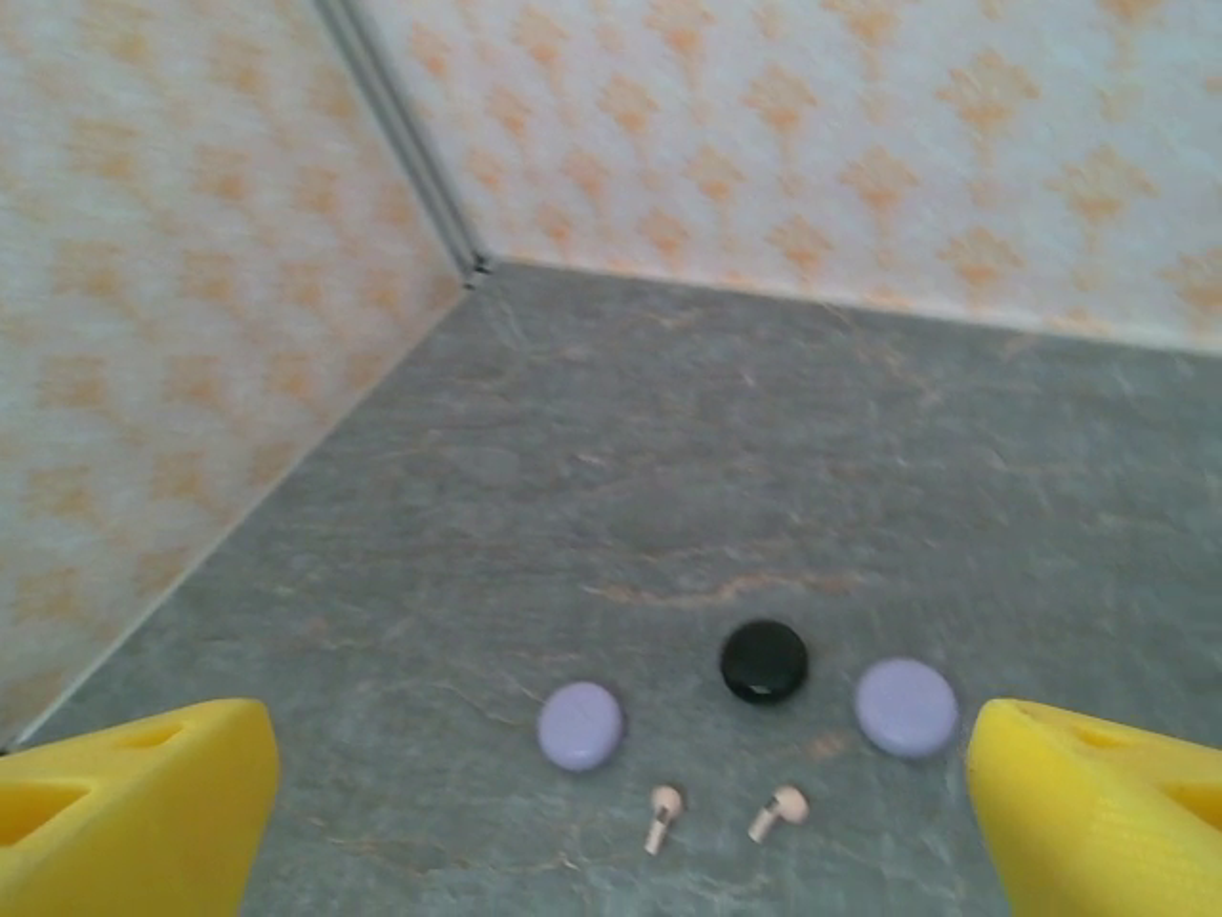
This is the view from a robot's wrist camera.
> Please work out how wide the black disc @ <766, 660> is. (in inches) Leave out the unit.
2
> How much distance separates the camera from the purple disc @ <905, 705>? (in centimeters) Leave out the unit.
37
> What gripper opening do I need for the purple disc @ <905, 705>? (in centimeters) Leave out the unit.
5
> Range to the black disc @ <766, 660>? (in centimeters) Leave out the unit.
41
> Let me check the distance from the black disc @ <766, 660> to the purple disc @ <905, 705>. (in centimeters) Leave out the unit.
8
